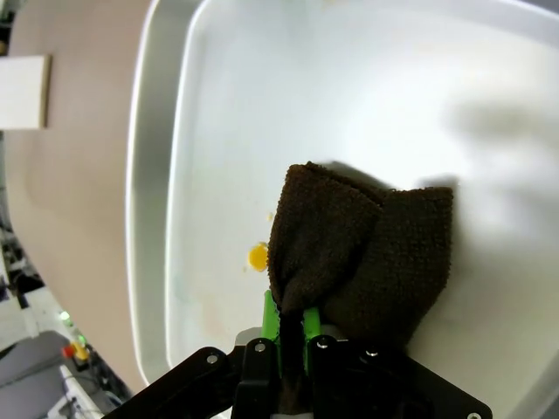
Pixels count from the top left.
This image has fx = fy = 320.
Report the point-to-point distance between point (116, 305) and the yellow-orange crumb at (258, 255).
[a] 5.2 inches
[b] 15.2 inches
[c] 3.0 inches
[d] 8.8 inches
d
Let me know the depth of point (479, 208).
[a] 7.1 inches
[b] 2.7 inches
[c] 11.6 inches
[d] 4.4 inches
d
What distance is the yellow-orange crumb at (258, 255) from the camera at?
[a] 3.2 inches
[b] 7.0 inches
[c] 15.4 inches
b
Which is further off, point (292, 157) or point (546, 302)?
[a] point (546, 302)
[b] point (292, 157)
b
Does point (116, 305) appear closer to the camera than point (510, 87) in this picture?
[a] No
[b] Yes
a
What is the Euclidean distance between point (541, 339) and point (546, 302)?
0.7 inches
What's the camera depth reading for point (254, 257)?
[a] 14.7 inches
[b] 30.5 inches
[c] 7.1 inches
c
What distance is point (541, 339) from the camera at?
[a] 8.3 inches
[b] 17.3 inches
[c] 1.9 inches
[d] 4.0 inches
d
